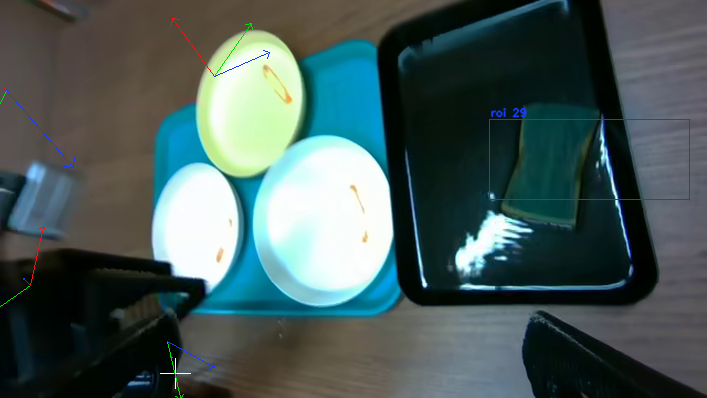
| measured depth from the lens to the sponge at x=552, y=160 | 11.4 inches. |
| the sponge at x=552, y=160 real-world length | 3.9 inches. |
